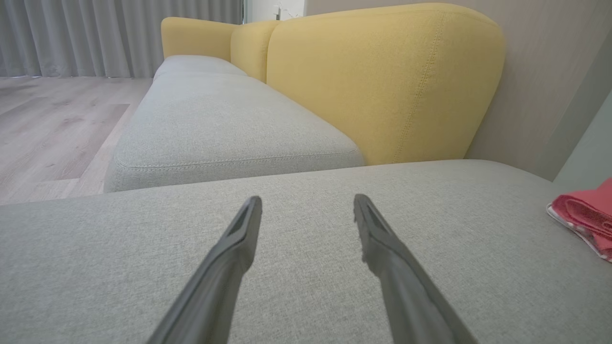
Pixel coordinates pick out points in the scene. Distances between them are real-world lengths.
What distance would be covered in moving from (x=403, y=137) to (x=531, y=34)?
1.334 ft

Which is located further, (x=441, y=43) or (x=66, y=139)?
(x=66, y=139)

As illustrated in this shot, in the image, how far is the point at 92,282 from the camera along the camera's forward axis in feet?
0.52

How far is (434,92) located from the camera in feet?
1.69

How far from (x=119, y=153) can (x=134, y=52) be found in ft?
10.79

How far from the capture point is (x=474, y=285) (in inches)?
7.42

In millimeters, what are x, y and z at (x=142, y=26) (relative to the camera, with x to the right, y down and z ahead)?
(-1950, -1852, 2670)

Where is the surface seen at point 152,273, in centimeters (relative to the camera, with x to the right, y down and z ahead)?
(-11.4, 6.8, 16.9)

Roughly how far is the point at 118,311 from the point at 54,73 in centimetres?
388.5

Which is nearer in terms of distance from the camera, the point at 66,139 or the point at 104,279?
the point at 104,279

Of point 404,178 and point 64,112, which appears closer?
point 404,178

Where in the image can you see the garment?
(586, 217)

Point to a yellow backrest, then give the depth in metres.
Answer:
[383, 81], 0.582 metres

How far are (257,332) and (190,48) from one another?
2.77 metres

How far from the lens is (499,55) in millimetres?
542

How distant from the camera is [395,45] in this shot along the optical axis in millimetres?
542

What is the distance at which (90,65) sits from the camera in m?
2.62

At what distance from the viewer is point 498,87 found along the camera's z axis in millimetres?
620

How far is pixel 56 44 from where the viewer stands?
7.890 feet
